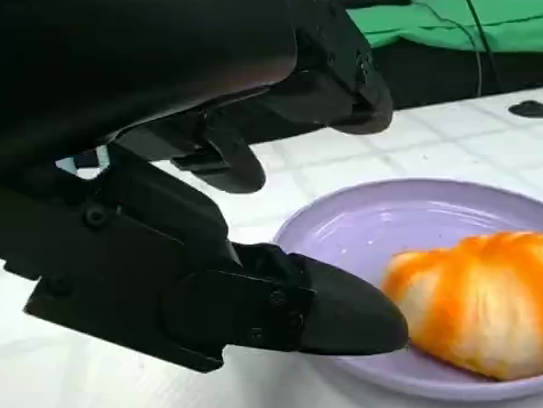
| the spot at pixel [495, 237] to the spot at pixel [424, 336] dist (centimetres) | 6.5 |
| closer one (the spot at pixel [424, 336], the spot at pixel [22, 350]) | spot at pixel [424, 336] |
| the spot at pixel [361, 201] behind the spot at pixel [495, 237] (depth) (centimetres) | 11.2 |
| the spot at pixel [532, 401] distance from viewpoint (centimetres) | 19.6 |
| est. distance the spot at pixel [361, 201] to the spot at pixel [22, 350] (centimetres) | 23.8 |
| lens-to-spot at pixel [433, 288] distance (centimetres) | 20.9 |
| measured depth of the spot at pixel [528, 389] (centimetres) | 17.6 |
